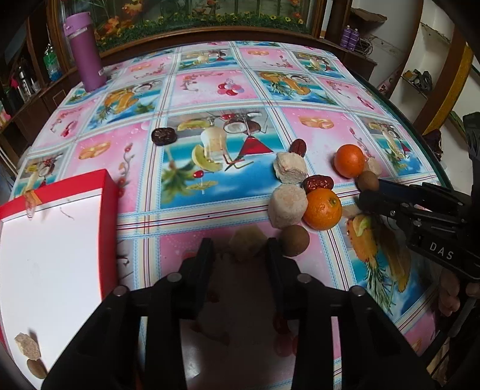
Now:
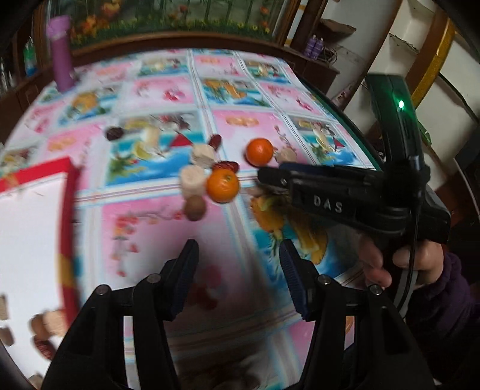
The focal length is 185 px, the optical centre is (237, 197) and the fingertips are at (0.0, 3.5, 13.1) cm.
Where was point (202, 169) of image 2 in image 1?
[301, 188]
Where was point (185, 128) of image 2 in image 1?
[256, 129]
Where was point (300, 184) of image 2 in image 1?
[420, 226]
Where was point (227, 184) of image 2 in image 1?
[331, 210]
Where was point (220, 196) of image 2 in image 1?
[323, 224]
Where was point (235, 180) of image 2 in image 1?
[339, 204]
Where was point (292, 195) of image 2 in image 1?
[410, 236]
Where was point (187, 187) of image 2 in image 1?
[285, 215]
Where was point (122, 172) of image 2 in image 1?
[182, 189]
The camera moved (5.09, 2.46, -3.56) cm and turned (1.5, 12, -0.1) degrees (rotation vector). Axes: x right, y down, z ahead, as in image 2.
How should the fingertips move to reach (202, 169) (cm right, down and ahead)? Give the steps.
Same point in image 1: (301, 188)
Lens distortion: small
Corrected for the turn = (301, 188) rotated by (-1.5, -12, 0.1) degrees = (260, 193)
Shift in x = 260 - 202 = 58 px
Pixels from centre = 260 - 237 = 23 px
Depth = (focal length · move right - pixels from centre · move ahead) / shift = (185 · 5.09 - 23 · (-3.56)) / 58 = (941.65 - (-81.88)) / 58 = 1023.53 / 58 = 17.6 cm
Right of the camera ≈ -3.4 cm
Down from the camera ≈ -2.8 cm
From the fingertips = (right, down, depth) - fingertips = (-3.4, -2.8, 17.6) - (0.0, 3.5, 13.1) = (-3.4, -6.3, 4.5) cm
Would closing now pinch that exact spot? no
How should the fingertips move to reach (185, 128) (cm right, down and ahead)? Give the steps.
Same point in image 1: (256, 129)
Lens distortion: too large to triangulate
Depth ≈ 23.2 cm
Right of the camera ≈ -7.1 cm
Down from the camera ≈ -9.5 cm
From the fingertips = (right, down, depth) - fingertips = (-7.1, -9.5, 23.2) - (0.0, 3.5, 13.1) = (-7.1, -13.0, 10.1) cm
Would closing now pinch that exact spot? no
